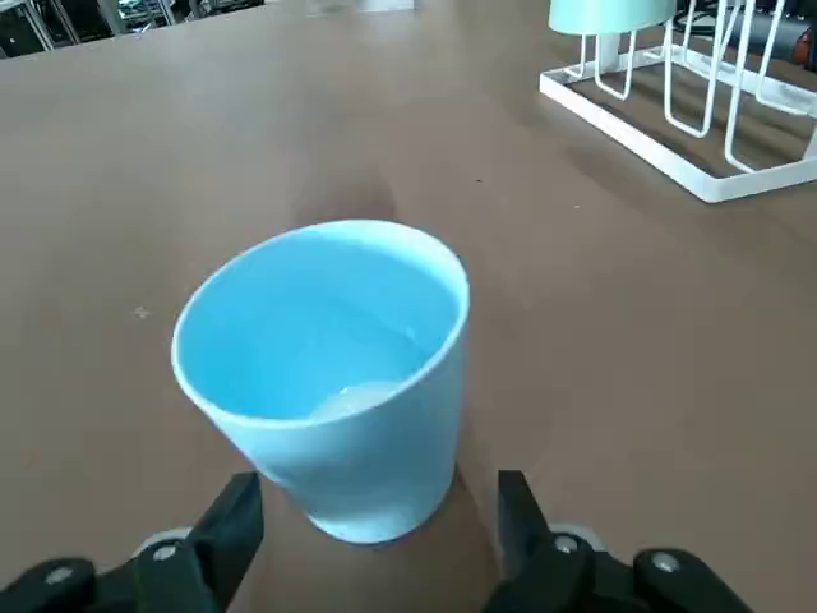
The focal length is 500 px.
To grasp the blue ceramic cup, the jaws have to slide left.
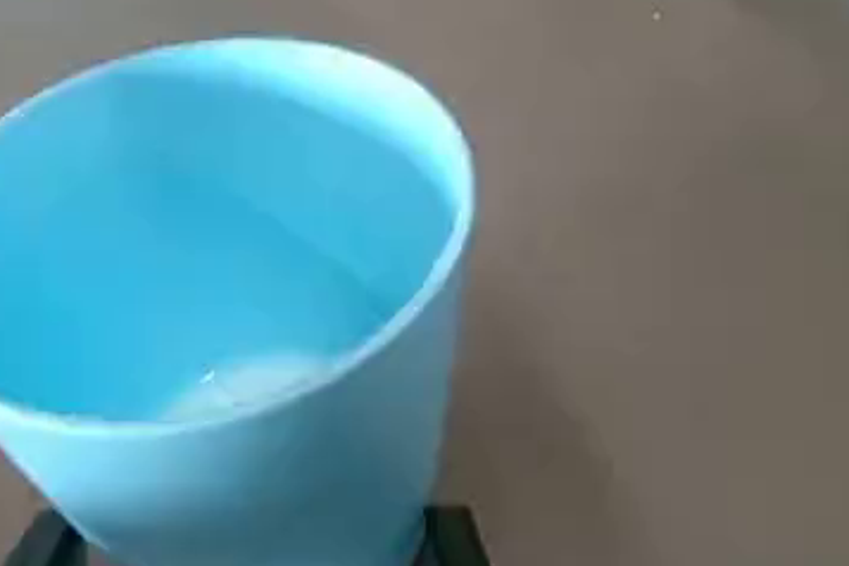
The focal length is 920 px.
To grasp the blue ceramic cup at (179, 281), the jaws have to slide left.
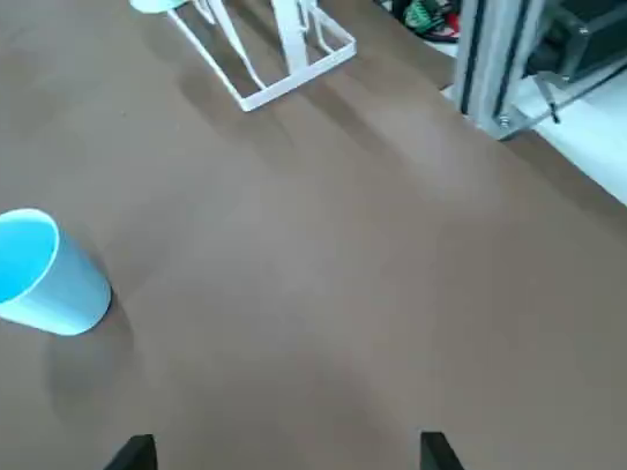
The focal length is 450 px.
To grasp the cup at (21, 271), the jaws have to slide left.
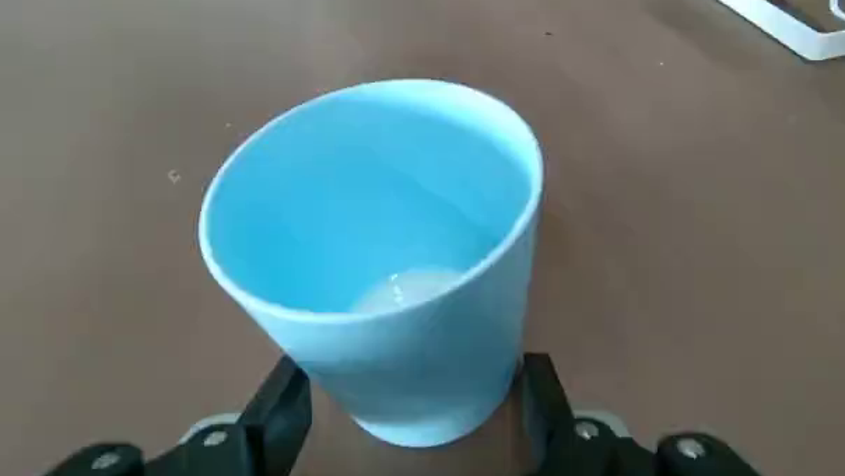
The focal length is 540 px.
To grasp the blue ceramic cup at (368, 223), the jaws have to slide left.
